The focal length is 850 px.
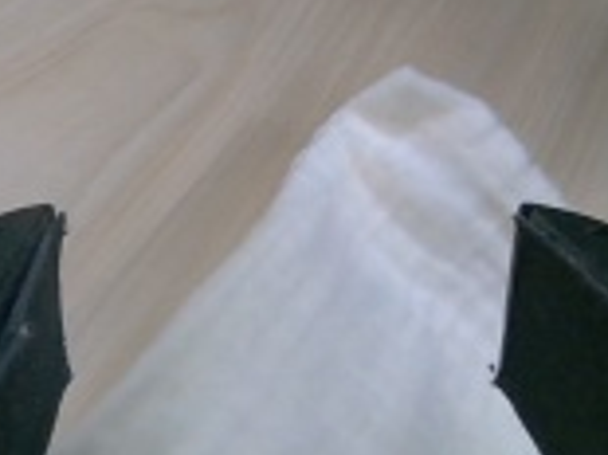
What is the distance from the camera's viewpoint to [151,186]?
200mm

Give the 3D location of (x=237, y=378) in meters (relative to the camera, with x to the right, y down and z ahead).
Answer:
(-0.015, 0.032, 0.181)

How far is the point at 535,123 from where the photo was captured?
0.883 ft

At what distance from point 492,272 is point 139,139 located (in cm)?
9.3

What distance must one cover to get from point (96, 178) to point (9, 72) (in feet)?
0.116

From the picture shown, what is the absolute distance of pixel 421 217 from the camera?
21.6 cm

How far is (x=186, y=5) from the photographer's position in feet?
0.775

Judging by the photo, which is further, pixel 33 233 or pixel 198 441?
pixel 198 441

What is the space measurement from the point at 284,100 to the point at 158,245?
0.062 meters

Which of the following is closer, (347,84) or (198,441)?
(198,441)

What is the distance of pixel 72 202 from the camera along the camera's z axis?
7.45 inches

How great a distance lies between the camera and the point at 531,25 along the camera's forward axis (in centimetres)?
29.5

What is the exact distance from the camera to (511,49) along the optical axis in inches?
11.20

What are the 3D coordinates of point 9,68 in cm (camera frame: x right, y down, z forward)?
(-7.2, -3.9, 20.1)

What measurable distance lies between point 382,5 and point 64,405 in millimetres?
165

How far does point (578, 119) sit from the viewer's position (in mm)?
279
